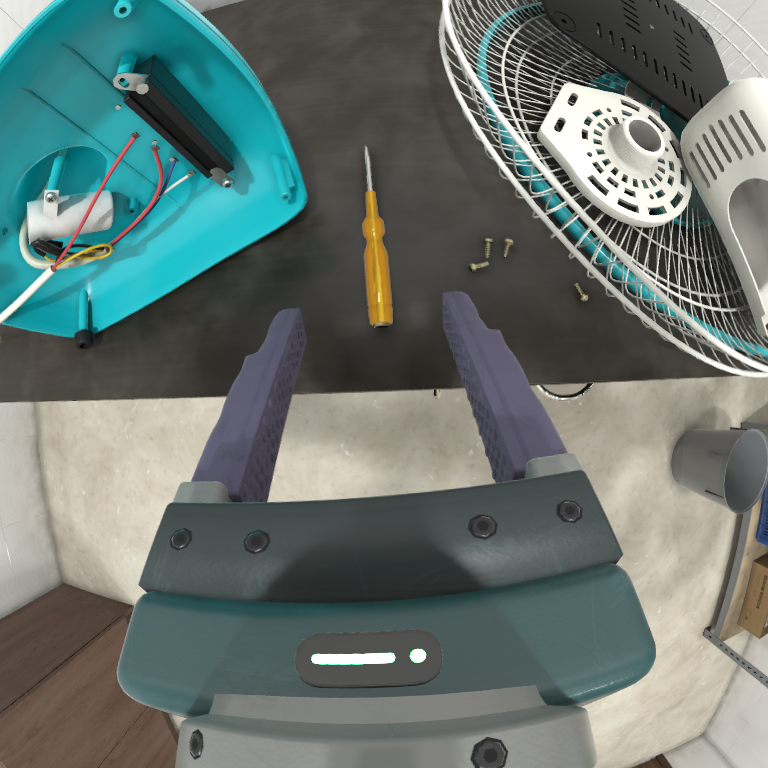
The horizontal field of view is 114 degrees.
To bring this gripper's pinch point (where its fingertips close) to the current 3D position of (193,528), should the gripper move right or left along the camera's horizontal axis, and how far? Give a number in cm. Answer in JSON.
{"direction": "left", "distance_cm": 2.9}

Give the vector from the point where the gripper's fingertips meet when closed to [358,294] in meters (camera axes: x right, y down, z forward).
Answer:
(-0.012, -0.030, 0.086)

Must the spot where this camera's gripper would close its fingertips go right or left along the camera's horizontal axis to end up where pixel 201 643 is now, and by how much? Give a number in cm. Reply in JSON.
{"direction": "left", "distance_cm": 2.1}

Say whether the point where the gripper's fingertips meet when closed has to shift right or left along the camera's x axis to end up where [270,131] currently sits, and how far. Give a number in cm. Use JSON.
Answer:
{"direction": "left", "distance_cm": 6.4}

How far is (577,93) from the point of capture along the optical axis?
0.204 metres

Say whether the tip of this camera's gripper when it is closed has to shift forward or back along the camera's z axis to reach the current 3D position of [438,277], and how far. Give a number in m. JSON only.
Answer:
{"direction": "forward", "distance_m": 0.085}

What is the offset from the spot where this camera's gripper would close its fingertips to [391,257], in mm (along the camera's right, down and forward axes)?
(10, -56, 86)

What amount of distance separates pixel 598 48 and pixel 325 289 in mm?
282

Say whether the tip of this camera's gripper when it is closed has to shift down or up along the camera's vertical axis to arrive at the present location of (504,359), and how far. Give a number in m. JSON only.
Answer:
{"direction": "down", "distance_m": 0.022}

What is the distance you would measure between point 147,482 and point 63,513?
496 mm

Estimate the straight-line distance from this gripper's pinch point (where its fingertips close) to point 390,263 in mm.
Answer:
101

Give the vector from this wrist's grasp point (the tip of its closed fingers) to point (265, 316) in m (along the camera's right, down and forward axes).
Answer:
(-0.077, -0.017, 0.088)

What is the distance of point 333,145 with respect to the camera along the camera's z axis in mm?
254

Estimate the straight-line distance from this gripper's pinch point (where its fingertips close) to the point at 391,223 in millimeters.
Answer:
120

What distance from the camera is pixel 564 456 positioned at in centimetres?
7.7

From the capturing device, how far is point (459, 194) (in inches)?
9.87

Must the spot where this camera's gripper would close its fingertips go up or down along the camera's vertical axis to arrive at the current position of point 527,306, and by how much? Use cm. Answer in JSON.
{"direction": "up", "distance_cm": 2.4}

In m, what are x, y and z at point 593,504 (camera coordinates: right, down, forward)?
(0.036, 0.020, 0.056)

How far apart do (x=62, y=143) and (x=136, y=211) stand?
7.7 cm

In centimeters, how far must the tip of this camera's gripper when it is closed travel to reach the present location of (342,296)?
9.4
